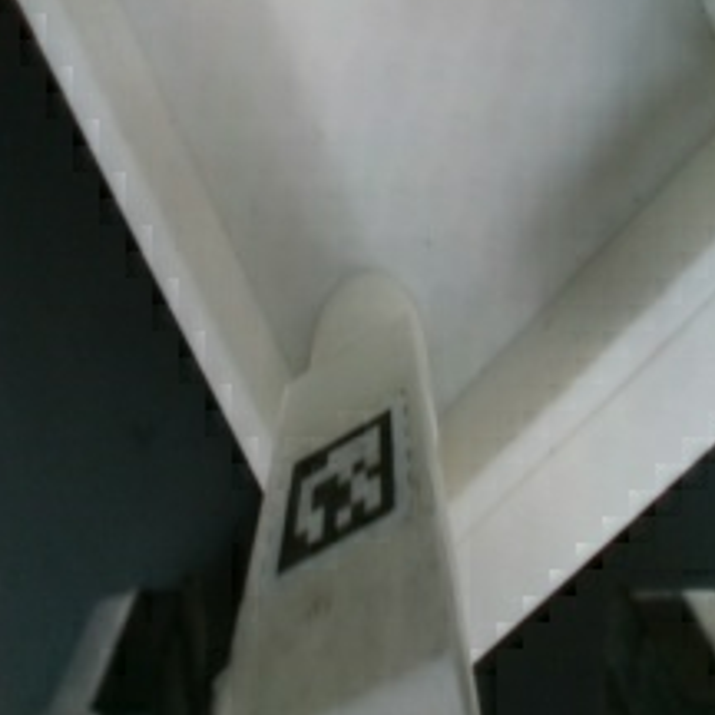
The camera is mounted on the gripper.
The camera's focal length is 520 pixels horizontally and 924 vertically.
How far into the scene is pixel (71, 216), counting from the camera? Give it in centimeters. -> 14.7 cm
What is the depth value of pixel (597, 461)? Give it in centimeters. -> 12.8 cm
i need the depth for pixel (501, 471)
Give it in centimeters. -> 13.0 cm
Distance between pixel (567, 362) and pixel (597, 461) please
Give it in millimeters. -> 15 mm
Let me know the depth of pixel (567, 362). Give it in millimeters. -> 129 mm
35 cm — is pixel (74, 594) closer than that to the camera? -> Yep
